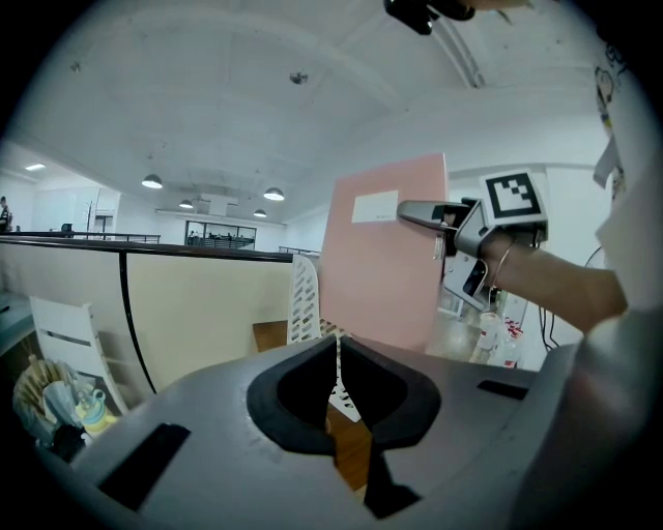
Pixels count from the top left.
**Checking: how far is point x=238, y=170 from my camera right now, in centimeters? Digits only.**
356.6

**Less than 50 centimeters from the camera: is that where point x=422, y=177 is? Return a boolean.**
true

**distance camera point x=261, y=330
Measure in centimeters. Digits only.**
53.8

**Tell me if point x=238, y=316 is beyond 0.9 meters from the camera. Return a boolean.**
false

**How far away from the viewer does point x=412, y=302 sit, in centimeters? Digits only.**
20.0

